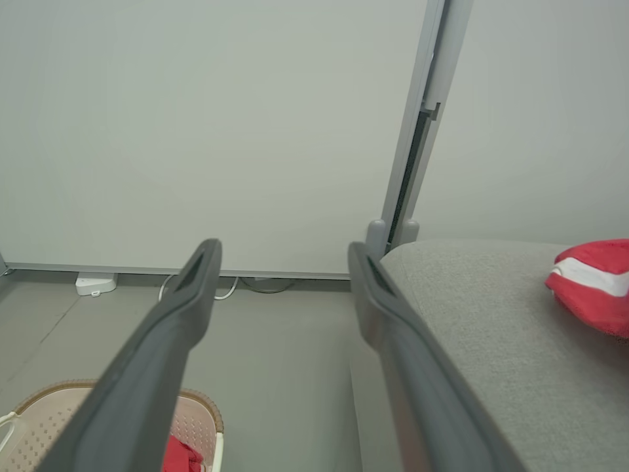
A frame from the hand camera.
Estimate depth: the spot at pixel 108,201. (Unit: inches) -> 26.4 inches
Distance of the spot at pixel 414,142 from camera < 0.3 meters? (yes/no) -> no
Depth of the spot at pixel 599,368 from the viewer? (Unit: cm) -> 28.5 centimeters
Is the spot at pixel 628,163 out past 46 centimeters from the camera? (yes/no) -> yes
